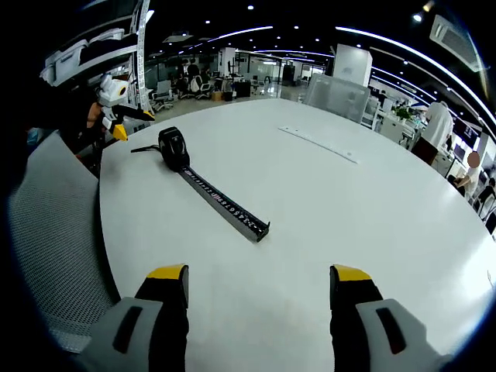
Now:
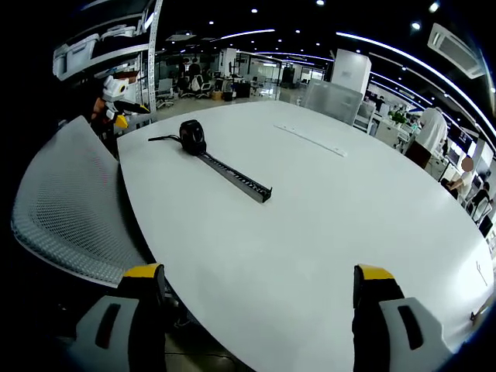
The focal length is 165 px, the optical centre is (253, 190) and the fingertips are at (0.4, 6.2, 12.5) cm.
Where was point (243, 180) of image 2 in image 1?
[232, 210]
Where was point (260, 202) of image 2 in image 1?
[254, 241]
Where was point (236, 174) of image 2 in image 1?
[223, 200]
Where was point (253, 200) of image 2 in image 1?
[245, 238]
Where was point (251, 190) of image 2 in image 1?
[242, 224]
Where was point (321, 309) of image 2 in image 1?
out of view
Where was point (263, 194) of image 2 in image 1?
[257, 232]
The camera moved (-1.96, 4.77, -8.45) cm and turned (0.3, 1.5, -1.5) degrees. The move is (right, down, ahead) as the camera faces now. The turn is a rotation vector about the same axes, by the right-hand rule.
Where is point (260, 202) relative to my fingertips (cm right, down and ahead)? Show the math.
Match in image 1: (254, 241)
Lens distortion: small
With the camera's turn undone = (254, 241) rotated by (-0.3, -1.5, 1.5) degrees = (248, 242)
Parallax in y = 242 - 202 = 40 px
Pixels from centre = 242 - 190 = 52 px
Depth = (focal length × move down - pixels from centre × move ahead) / parallax = (165 × 4.77 - 52 × (-8.45)) / 40 = (787.05 - (-439.4)) / 40 = 1226.45 / 40 = 30.7 cm
Right of the camera = (x - centre x) × depth / focal length = (260 - 253) × 30.7 / 165 = 1.3 cm
Down from the camera = (y - centre y) × depth / focal length = (202 - 190) × 30.7 / 165 = 2.2 cm
Offset = (right, down, depth) - fingertips = (1.3, 2.2, 30.7) - (0.4, 6.2, 12.5) = (0.9, -4.0, 18.2) cm
Between the fingers? no
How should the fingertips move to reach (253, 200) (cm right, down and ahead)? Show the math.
Match in image 1: (245, 238)
Lens distortion: small
With the camera's turn undone = (245, 238) rotated by (-0.3, -1.5, 1.5) degrees = (239, 239)
Parallax in y = 239 - 200 = 39 px
Pixels from centre = 239 - 190 = 49 px
Depth = (focal length × move down - pixels from centre × move ahead) / parallax = (165 × 4.77 - 49 × (-8.45)) / 39 = (787.05 - (-414.05)) / 39 = 1201.1 / 39 = 30.8 cm
Right of the camera = (x - centre x) × depth / focal length = (253 - 253) × 30.8 / 165 = 0.0 cm
Down from the camera = (y - centre y) × depth / focal length = (200 - 190) × 30.8 / 165 = 1.9 cm
Offset = (right, down, depth) - fingertips = (0.0, 1.9, 30.8) - (0.4, 6.2, 12.5) = (-0.4, -4.3, 18.3) cm
Between the fingers? no
